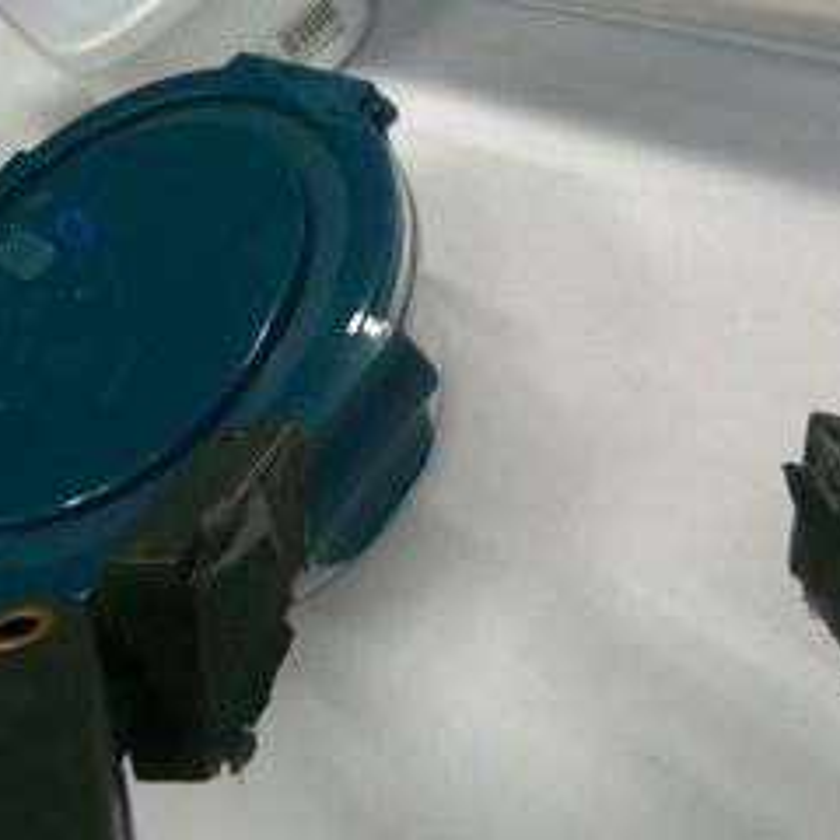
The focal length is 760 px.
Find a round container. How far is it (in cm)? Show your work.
Location: (117, 43)
Edges: (40, 49), (351, 49)
Size in pixels = 351 - 40 = 311 px
Physical size: about 10.7 cm
Depth = focal length * physical size / size in pixels = 760 * 10.7 / 311 = 26.1 cm
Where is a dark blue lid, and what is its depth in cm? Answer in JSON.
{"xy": [155, 295], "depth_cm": 16.4}
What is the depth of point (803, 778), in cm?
14.5
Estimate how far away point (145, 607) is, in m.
0.067
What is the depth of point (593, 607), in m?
0.173
